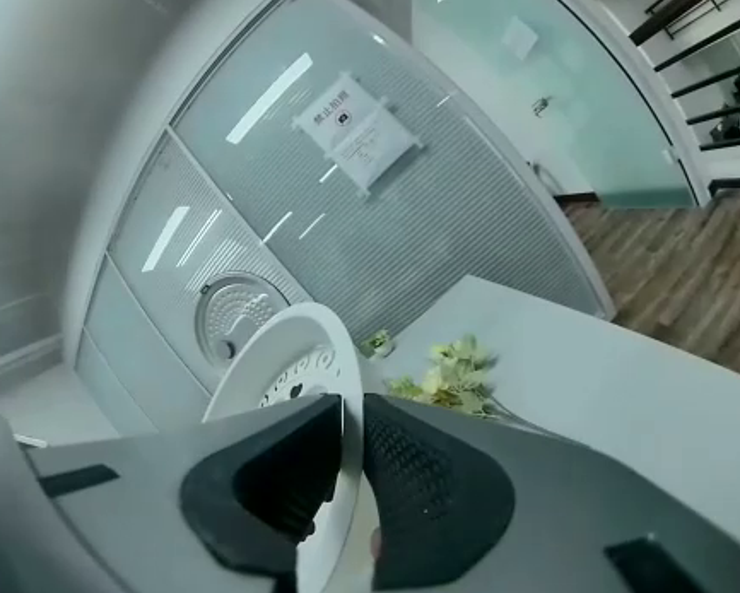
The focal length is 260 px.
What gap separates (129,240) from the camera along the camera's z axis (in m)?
1.318

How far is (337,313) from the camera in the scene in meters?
1.243

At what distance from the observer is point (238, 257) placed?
48.13 inches

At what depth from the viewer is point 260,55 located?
0.891 metres

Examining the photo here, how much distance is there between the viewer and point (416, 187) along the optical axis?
1.029 m

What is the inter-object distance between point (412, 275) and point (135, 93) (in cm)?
211.0

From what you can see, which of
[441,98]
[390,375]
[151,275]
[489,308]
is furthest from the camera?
[151,275]

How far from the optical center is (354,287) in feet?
3.913

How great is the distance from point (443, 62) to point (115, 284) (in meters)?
3.164

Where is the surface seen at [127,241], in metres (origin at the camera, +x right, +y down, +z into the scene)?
(-1.677, -0.341, 1.324)

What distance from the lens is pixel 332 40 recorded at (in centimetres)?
84.1

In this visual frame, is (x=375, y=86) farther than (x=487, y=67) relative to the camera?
No

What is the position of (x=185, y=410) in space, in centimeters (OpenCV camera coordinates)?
(-142.0, 93.7, 167.5)

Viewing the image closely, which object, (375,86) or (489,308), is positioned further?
(375,86)

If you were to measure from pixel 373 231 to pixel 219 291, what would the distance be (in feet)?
2.447

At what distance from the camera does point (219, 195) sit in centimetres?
113.1

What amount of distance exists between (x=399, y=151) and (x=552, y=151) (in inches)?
70.81

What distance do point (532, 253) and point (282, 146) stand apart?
4.076 ft

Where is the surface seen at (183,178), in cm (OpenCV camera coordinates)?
(-103.9, -64.4, 113.5)

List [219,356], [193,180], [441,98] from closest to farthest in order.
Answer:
[219,356], [441,98], [193,180]

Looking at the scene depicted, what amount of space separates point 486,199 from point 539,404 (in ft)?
3.070

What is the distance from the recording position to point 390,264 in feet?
3.742

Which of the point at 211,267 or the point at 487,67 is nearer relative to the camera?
the point at 211,267
